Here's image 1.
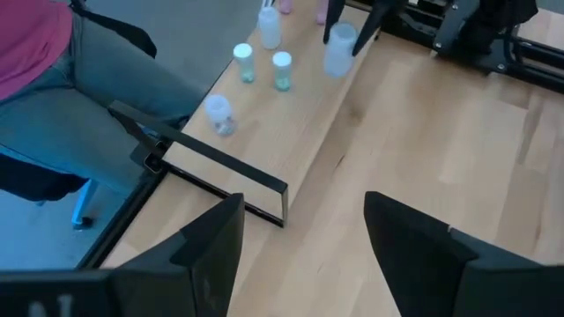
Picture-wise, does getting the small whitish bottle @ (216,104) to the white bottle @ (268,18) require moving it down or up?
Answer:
Up
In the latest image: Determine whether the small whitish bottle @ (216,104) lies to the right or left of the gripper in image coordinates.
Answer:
Left
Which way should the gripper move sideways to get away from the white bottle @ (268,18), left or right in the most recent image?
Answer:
Right
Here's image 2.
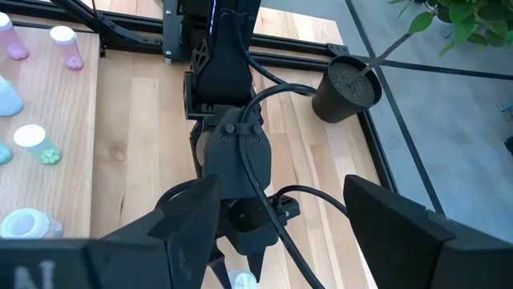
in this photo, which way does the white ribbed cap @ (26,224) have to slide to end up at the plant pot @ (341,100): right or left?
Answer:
Right
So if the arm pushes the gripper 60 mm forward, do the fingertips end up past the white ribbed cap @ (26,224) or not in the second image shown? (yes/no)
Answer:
No
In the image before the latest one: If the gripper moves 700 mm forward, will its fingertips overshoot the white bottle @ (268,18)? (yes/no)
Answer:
Yes
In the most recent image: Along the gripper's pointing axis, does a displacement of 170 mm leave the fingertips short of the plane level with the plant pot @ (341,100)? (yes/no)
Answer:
Yes
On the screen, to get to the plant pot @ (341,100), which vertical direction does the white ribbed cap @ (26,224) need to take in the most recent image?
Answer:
Up
